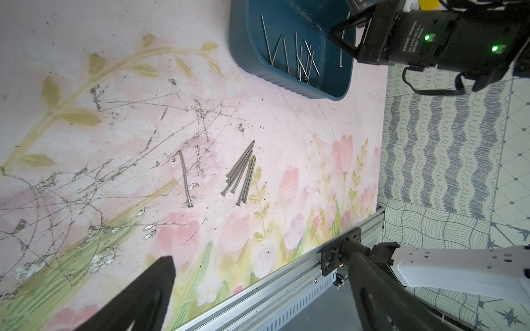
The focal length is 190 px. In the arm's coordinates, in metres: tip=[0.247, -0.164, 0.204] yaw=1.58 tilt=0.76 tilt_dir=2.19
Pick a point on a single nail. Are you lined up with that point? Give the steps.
Single nail: at (185, 178)
Going straight down, the gripper lands at: (173, 194)
Error right in the picture ≈ 0.014 m
Error up in the picture ≈ 0.019 m
Picture right, in the arm's axes = (cos(yaw), sin(yaw)) = (cos(1.58), sin(1.58)) = (-0.009, 1.000)
Picture up, in the arm's axes = (-sin(yaw), cos(yaw)) = (-1.000, -0.009)
Move = error right × picture right + error up × picture up = 0.014 × (-0.009, 1.000) + 0.019 × (-1.000, -0.009) = (-0.019, 0.014) m
Target = tip + move = (0.247, -0.164) + (-0.019, 0.014) = (0.228, -0.150) m
Length of the move = √((-0.019)² + 0.014²) = 0.024 m
Lined up (within 0.02 m)? 0.024 ≥ 0.02, so no
